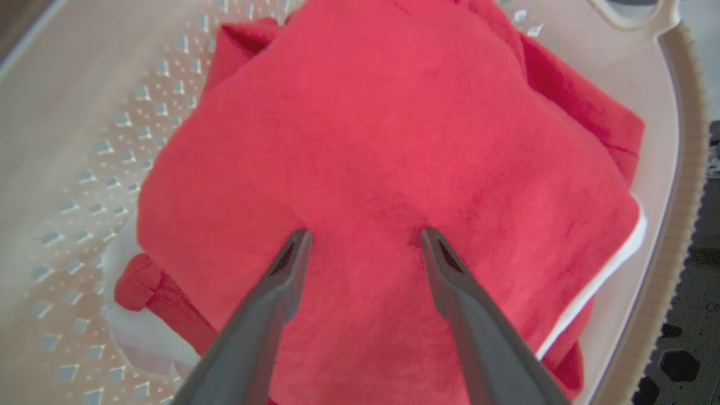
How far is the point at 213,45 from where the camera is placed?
0.117 metres

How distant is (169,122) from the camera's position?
12.0 centimetres

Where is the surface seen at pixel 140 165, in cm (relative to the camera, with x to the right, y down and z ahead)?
(-9.7, -2.2, 11.7)

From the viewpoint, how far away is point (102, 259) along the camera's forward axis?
114mm

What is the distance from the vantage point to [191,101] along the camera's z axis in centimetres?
12.3

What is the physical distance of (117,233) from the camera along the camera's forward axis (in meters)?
0.118

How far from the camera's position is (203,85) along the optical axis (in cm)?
12.4

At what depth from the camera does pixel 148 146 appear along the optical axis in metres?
0.116

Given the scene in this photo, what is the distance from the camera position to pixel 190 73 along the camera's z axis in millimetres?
117

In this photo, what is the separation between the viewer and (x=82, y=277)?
0.106 metres

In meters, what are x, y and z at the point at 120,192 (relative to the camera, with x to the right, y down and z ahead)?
(-0.103, -0.010, 0.113)
